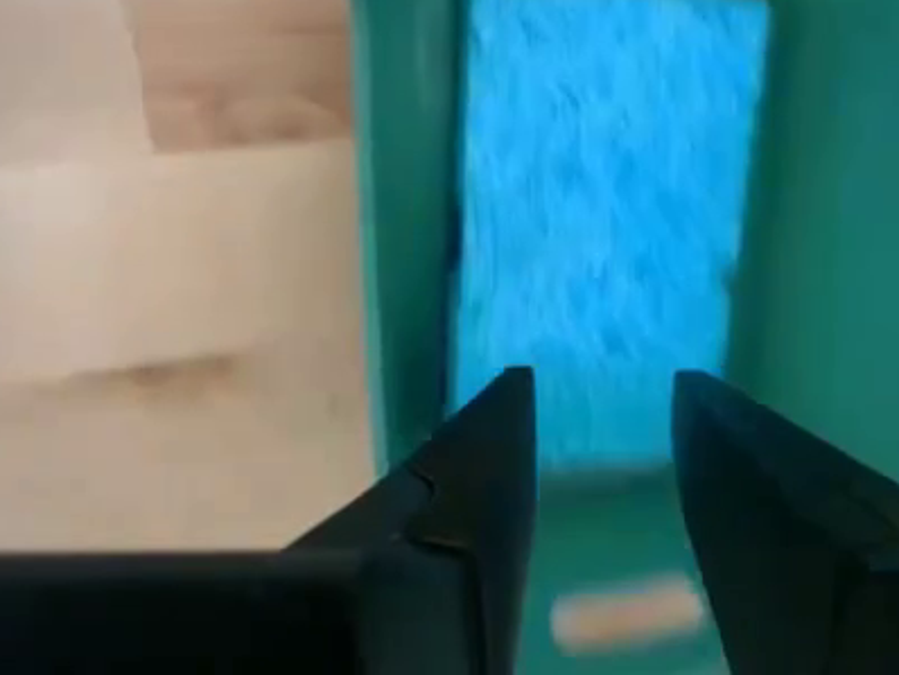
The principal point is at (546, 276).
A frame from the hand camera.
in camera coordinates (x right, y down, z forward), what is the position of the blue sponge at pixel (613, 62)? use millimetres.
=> [13, -42, 143]
